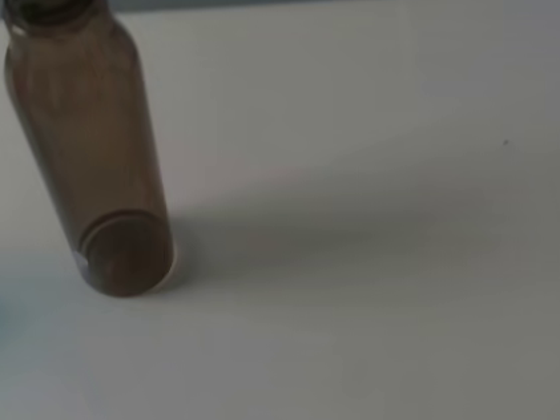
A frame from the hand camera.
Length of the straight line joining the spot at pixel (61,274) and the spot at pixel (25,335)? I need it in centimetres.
about 4.7 cm
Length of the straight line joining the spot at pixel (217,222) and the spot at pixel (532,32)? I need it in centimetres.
about 30.5 cm
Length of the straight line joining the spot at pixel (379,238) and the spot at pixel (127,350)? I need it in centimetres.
about 18.1 cm
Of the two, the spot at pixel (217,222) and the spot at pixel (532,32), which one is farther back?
the spot at pixel (532,32)
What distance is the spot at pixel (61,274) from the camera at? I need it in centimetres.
about 52.2 cm
